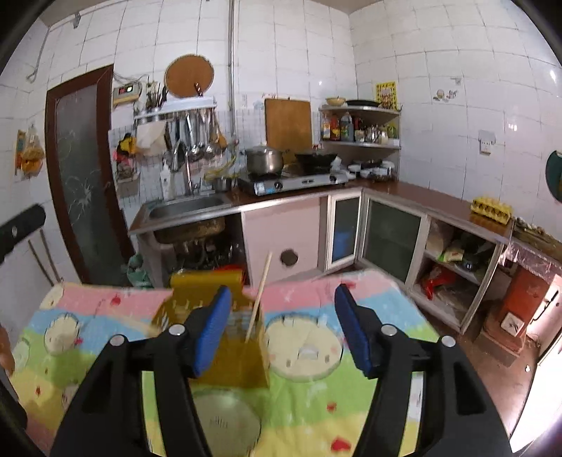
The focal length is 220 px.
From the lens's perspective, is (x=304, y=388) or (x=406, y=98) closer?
(x=304, y=388)

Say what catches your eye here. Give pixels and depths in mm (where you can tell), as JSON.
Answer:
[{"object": "cloth", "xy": [316, 387], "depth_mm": 255}, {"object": "wooden chopstick", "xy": [258, 297]}]

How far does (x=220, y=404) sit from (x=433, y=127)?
2.006 meters

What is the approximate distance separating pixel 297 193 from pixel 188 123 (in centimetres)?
88.2

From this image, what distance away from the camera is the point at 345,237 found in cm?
159.1

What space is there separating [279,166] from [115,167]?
1.185 m

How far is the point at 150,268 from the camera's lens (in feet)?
3.345

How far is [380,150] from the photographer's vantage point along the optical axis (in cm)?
181.6

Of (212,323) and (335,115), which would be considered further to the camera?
(335,115)

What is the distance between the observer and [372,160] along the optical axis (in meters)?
1.922

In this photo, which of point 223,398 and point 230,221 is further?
point 230,221

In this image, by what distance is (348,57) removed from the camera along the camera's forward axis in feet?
5.441

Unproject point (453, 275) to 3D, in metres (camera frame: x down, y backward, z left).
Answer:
(0.290, -1.046, -1.110)

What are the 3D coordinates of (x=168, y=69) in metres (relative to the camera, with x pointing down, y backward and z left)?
(-1.142, -1.055, 0.802)

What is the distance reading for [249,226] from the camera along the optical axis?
47.50 inches

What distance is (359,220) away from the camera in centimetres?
157.8

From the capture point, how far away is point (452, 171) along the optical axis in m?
1.255

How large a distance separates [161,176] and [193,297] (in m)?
1.329
